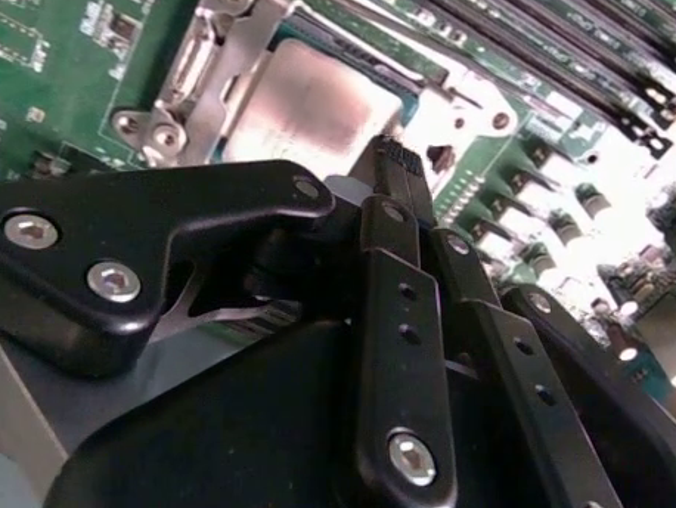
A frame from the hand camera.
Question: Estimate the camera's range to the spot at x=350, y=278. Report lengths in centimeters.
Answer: ~10cm.

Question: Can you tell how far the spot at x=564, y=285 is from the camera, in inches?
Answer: ~8in.

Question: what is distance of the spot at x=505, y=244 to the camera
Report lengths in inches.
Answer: ~7in.

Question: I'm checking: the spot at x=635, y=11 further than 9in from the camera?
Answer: No.

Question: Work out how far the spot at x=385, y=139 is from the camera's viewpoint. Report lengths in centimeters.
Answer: ~16cm.

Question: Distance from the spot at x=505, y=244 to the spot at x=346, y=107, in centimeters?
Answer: ~7cm.

